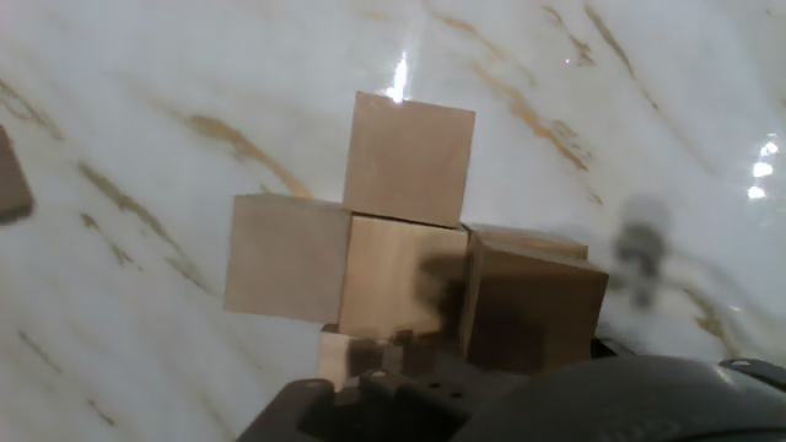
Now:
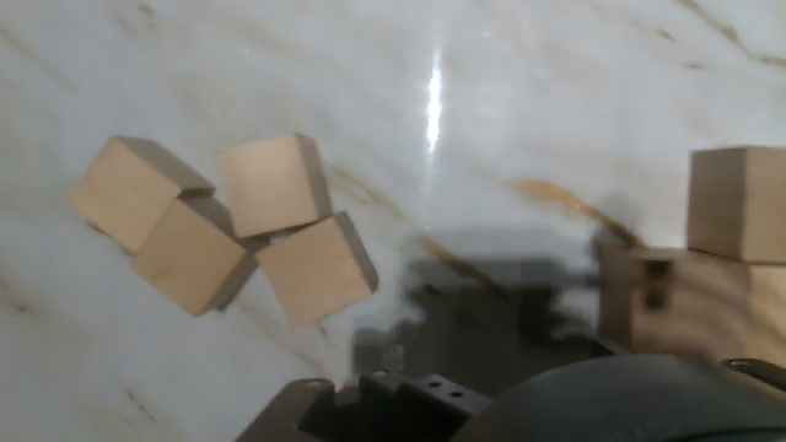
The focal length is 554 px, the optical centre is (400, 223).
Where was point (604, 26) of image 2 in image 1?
out of view
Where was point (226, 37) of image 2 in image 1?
out of view
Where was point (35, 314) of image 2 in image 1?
out of view
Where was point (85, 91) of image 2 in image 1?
out of view
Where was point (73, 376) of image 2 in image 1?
out of view
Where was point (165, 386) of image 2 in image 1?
out of view
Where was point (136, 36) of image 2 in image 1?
out of view
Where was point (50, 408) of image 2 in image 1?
out of view
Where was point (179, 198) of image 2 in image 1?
out of view
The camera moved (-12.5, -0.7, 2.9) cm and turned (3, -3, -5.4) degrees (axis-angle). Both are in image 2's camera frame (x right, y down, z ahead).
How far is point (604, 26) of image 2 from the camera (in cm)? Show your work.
Same point in image 1: out of view, so can't triangulate
Estimated depth: about 33.7 cm
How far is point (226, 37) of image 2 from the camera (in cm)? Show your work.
Same point in image 1: out of view, so can't triangulate
Estimated depth: about 35.3 cm
